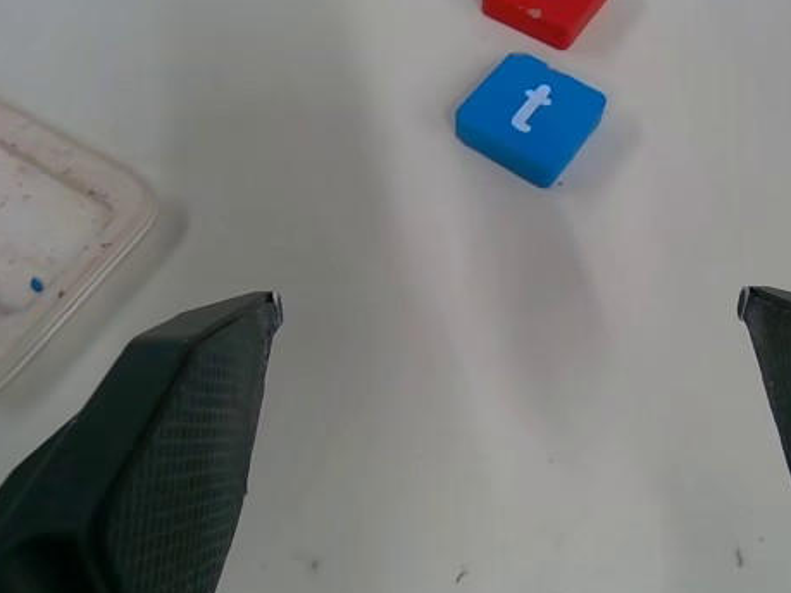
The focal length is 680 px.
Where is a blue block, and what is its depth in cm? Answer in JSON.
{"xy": [531, 114], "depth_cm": 18.7}
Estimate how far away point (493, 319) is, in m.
0.168
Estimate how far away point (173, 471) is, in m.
0.067
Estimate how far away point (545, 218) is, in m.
0.182
